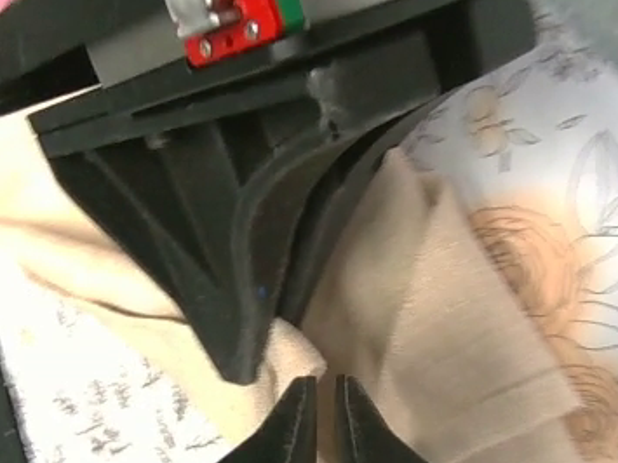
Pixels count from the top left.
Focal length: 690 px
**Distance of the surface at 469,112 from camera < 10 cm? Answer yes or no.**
No.

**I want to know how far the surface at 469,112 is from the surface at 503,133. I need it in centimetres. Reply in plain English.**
The estimated distance from the surface at 503,133 to the surface at 469,112 is 1.2 cm.

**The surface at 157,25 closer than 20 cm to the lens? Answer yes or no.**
Yes.

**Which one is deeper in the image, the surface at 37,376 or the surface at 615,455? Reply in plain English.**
From the camera's viewpoint, the farther of the surface at 615,455 and the surface at 37,376 is the surface at 37,376.

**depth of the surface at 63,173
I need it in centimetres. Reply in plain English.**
Seen from the camera, the surface at 63,173 lies at a depth of 16.3 cm.

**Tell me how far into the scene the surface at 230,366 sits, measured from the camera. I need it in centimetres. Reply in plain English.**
As far as I can tell, the surface at 230,366 is 18.2 cm from the camera.

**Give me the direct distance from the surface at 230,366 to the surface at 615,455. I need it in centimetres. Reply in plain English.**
The estimated distance from the surface at 615,455 to the surface at 230,366 is 10.4 cm.

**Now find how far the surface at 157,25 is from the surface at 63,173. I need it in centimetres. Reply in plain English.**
The surface at 157,25 lies at a distance from the surface at 63,173 of about 7.3 cm.

